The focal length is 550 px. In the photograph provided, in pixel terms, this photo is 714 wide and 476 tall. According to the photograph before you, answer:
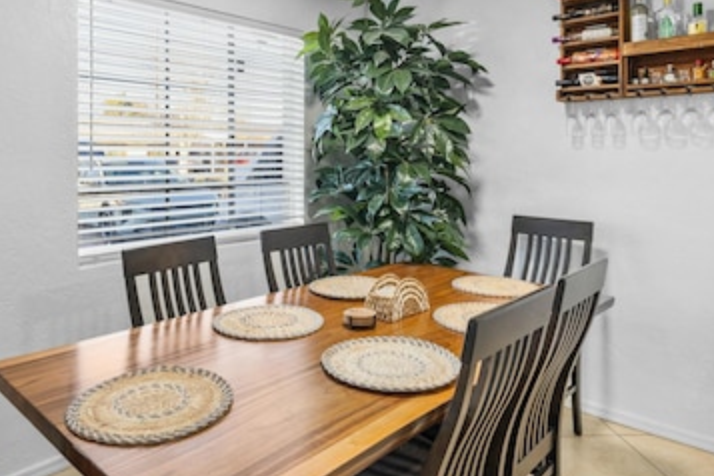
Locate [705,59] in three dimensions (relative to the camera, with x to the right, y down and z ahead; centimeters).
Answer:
(157, -83, 259)

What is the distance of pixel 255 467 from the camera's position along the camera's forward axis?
3.57 feet

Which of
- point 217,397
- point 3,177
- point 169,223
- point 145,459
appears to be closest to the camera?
point 145,459

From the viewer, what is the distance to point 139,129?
8.42ft

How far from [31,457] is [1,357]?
48 centimetres

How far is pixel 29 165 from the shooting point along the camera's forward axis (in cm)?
215

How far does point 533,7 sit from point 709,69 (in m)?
0.94

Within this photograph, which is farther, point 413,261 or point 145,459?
point 413,261

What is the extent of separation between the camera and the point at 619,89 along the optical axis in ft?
8.93

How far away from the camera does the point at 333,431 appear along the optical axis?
1230 millimetres

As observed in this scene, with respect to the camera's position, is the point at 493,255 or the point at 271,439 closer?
the point at 271,439

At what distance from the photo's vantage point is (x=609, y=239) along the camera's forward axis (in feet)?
9.84

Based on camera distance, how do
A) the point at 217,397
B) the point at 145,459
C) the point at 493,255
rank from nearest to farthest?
the point at 145,459, the point at 217,397, the point at 493,255

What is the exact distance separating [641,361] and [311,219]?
1.95 meters

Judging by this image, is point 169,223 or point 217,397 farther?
point 169,223

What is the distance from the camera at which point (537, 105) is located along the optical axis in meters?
3.12

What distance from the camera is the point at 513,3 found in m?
3.11

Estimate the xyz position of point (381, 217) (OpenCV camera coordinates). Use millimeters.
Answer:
(122, -137, 3155)

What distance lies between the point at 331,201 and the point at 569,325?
230cm

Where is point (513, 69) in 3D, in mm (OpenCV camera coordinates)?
(888, -991, 3169)

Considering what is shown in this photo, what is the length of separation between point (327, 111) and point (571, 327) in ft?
6.80

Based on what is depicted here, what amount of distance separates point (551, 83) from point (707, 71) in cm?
72

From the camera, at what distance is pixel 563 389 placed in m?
1.97
